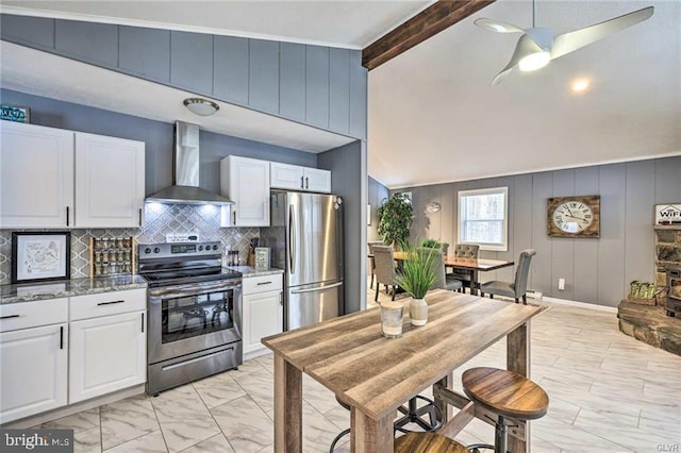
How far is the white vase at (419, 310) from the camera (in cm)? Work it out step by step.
Edge pixels: (418, 298), (418, 326)
Actual size ≈ 14.6 cm
Size in pixels = 326 - 298 = 28 px
Focal length ≈ 300 px
Distance = focal length × actual size / size in pixels = 300 × 14.6 / 28 = 156.4 cm
